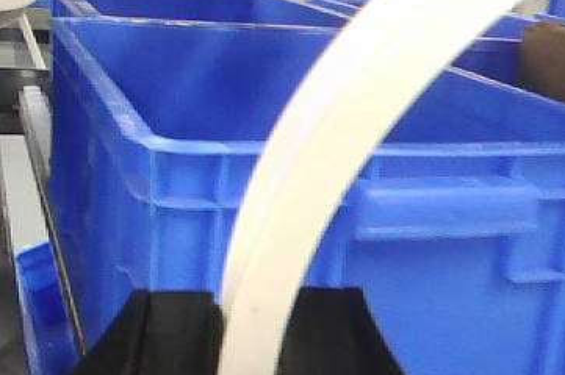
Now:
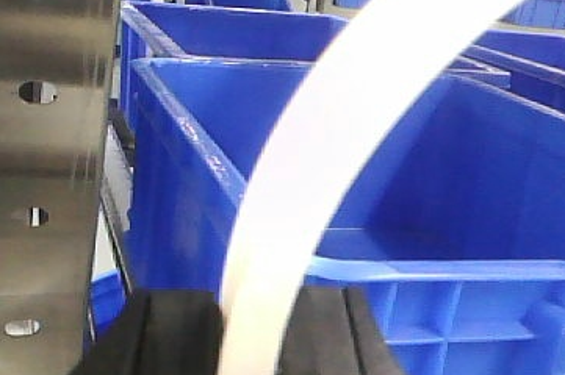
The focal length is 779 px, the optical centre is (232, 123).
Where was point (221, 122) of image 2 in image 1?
[136, 76]
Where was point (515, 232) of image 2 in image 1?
hidden
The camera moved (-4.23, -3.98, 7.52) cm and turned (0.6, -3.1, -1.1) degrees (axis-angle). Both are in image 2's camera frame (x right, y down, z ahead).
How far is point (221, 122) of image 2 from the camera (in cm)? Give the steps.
Match in image 1: (136, 76)
Lens distortion: small
With the camera's turn undone = (136, 76) rotated by (-0.6, 3.1, 1.1) degrees = (179, 83)
Shift in x = 179 - 221 = -42 px
Pixels from centre = 179 - 232 = -53 px
Depth = (focal length * move right - pixels from centre * move ahead) / shift = (779 * (-4.23) - (-53) * 7.52) / (-42) = (-3295.17 - (-398.56)) / (-42) = -2896.61 / (-42) = 69.0 cm
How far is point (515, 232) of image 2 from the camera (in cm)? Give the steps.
Match in image 1: hidden, so can't triangulate
Depth ≈ 63.3 cm
